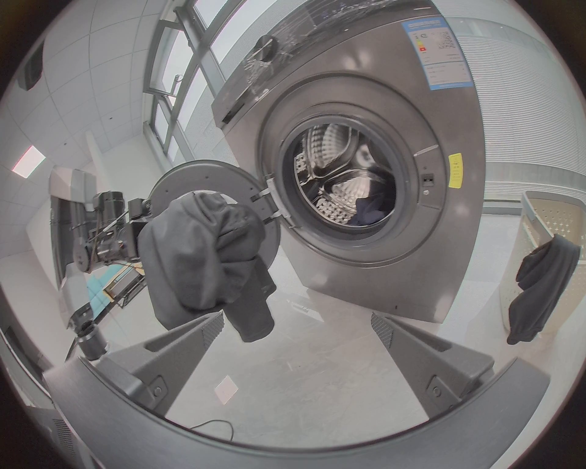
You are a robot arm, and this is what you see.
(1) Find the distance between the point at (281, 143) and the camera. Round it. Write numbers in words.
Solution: thirty-four centimetres
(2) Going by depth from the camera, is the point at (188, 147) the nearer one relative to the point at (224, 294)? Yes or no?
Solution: no
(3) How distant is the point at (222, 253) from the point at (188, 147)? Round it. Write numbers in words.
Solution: two hundred ninety-three centimetres
